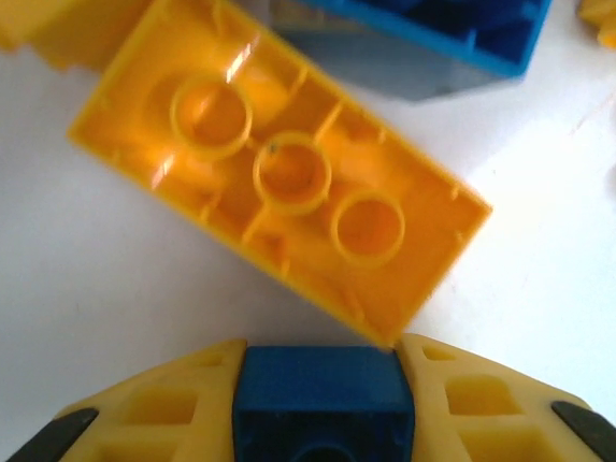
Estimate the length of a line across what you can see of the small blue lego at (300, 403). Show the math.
True size ≈ 2.7 cm
Opposite edges: (233, 403), (413, 403)
Size in pixels = 413 - 233 = 180 px
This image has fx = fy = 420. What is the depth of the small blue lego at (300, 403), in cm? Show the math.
Depth = focal length × true size / size in pixels = 420 × 2.7 / 180 = 6.3 cm
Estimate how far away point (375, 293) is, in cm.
7.8
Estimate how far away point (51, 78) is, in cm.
8.3
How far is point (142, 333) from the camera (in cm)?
9.3
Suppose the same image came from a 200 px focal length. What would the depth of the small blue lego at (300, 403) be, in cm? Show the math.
Depth = focal length × true size / size in pixels = 200 × 2.7 / 180 = 3.0 cm
